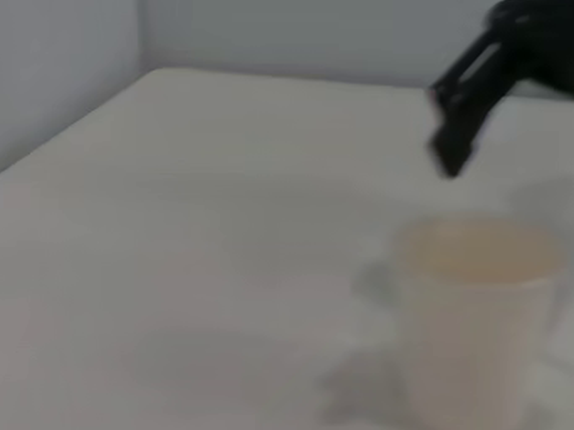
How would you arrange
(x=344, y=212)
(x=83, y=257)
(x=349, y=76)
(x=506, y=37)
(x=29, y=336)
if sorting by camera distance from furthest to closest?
1. (x=349, y=76)
2. (x=344, y=212)
3. (x=83, y=257)
4. (x=29, y=336)
5. (x=506, y=37)

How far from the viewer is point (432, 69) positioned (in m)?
0.914

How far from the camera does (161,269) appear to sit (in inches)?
23.26

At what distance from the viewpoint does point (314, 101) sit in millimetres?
888

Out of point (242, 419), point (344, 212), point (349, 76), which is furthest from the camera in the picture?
point (349, 76)

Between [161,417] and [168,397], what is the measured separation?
0.051 ft

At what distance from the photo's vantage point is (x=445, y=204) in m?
0.695

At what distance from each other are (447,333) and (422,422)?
0.193 feet

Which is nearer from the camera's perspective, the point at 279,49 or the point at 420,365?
the point at 420,365

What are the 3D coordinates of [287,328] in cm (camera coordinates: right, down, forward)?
(0.0, 5.9, 53.8)

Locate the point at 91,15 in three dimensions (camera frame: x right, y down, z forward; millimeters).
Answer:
(-163, -167, 845)

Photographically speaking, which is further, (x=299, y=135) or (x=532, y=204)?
(x=299, y=135)

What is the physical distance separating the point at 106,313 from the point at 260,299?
8.5 cm

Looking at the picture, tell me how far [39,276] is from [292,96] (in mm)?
382

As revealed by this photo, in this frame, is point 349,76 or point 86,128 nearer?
point 86,128

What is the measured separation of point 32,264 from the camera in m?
0.590

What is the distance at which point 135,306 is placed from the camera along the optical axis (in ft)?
1.806

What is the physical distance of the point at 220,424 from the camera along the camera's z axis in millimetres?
459

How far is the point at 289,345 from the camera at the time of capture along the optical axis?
522mm

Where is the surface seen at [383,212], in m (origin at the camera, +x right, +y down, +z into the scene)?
(0.063, -0.002, 0.680)

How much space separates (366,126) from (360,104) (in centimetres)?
5.9

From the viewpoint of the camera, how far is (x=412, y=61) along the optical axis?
36.03 inches

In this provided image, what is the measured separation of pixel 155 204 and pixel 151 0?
1.086 feet
